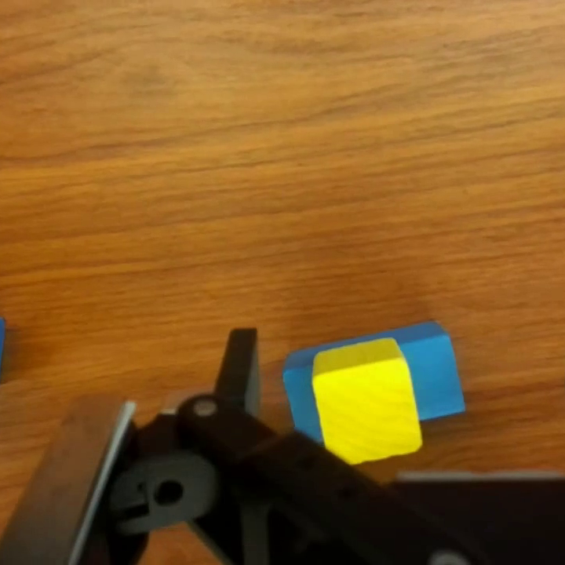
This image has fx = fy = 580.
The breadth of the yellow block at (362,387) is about 2.9 cm.
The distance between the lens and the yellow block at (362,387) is 17.2 cm.
